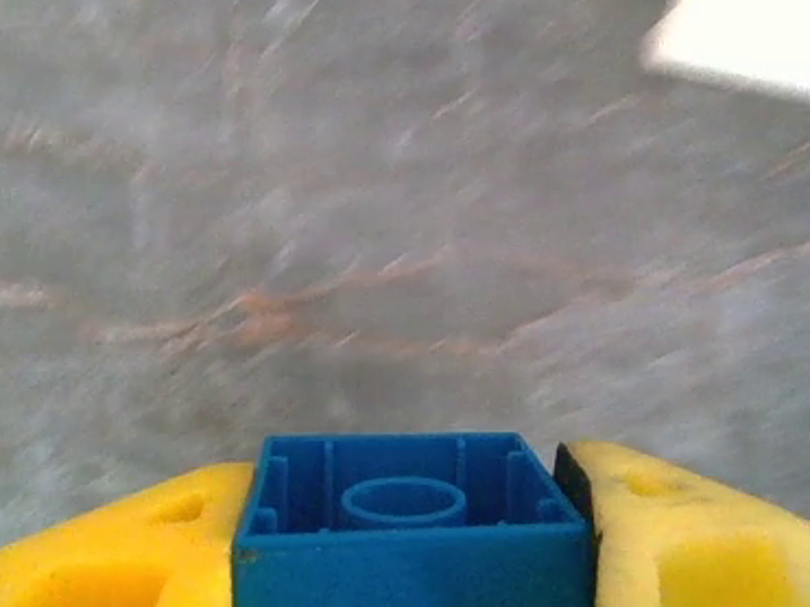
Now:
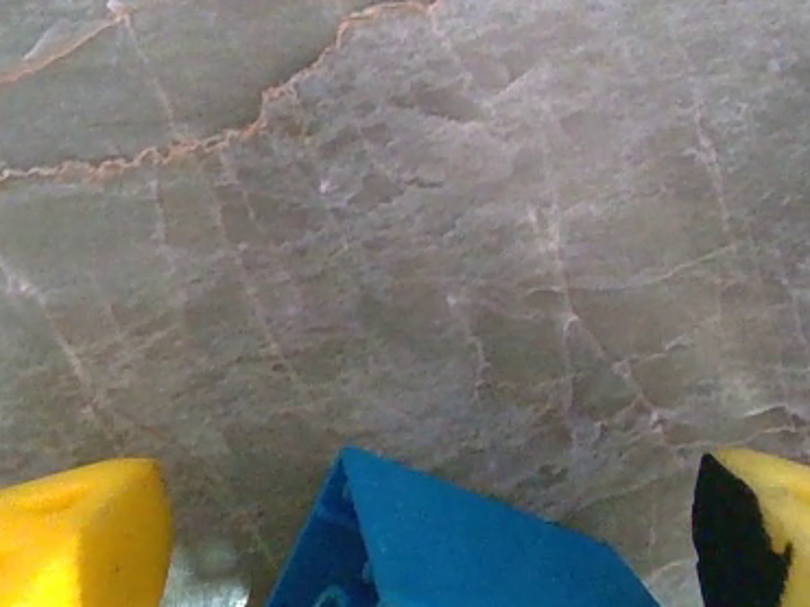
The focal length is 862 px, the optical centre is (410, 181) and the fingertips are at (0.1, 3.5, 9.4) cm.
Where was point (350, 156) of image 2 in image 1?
[556, 379]
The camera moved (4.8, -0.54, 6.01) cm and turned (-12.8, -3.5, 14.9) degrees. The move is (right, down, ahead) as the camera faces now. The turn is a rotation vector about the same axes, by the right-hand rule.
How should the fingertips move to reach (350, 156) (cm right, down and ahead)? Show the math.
Match in image 1: (556, 379)
Lens distortion: small
With the camera's turn undone = (556, 379) rotated by (12.8, 3.5, -14.9) degrees = (628, 136)
Shift in x = 628 - 350 = 278 px
Pixels from centre = 628 - 410 = 218 px
Depth = (focal length · move right - pixels from centre · move ahead) / shift = (862 · 4.8 - 218 · 6.01) / 278 = (4137.6 - 1310.18) / 278 = 2827.42 / 278 = 10.2 cm
Right of the camera = (x - centre x) · depth / focal length = (350 - 410) · 10.2 / 862 = -0.7 cm
Down from the camera = (y - centre y) · depth / focal length = (156 - 181) · 10.2 / 862 = -0.3 cm
Offset = (right, down, depth) - fingertips = (-0.7, -0.3, 10.2) - (0.1, 3.5, 9.4) = (-0.8, -3.8, 0.8) cm
Between the fingers? no
